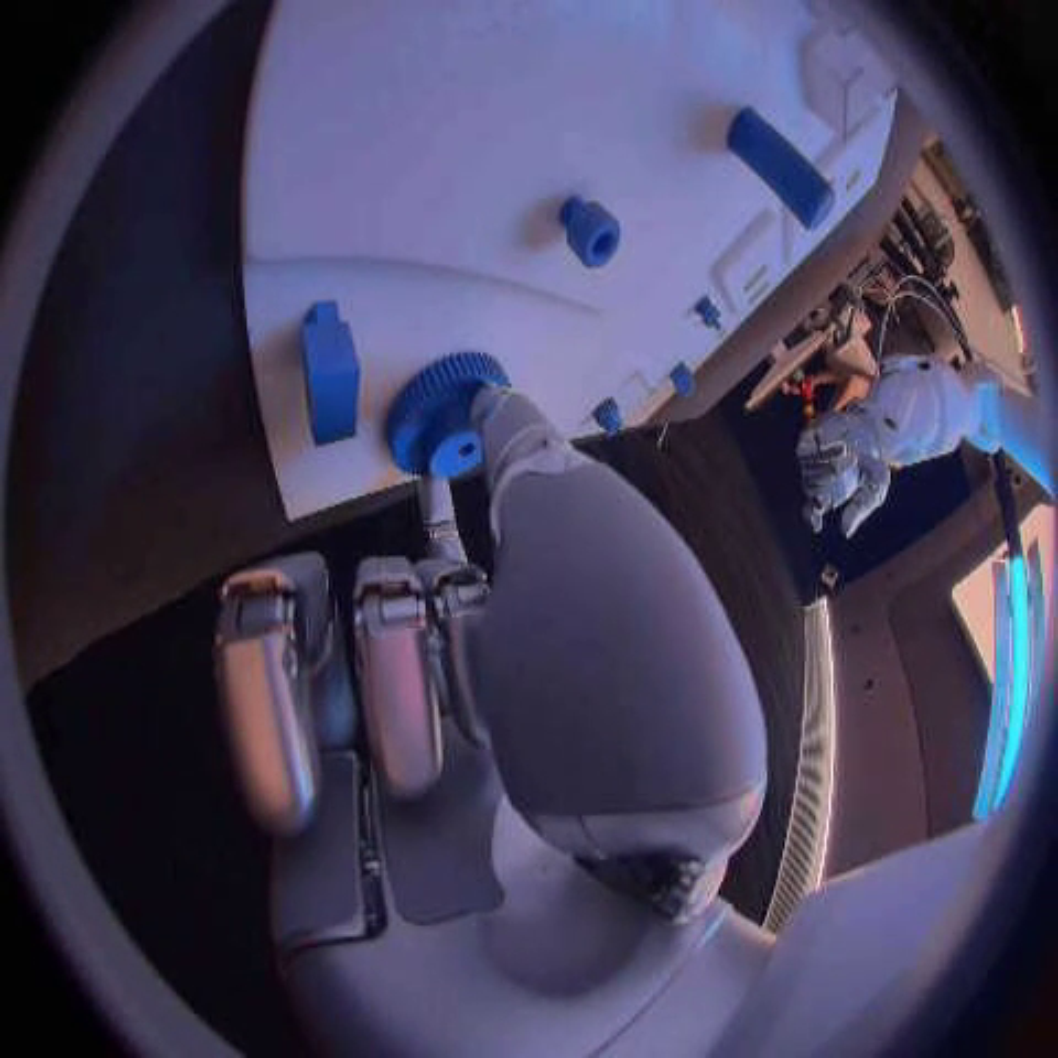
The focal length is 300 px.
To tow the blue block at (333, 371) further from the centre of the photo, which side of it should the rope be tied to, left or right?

left

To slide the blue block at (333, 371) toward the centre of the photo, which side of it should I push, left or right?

left

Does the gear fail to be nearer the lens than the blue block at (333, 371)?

yes

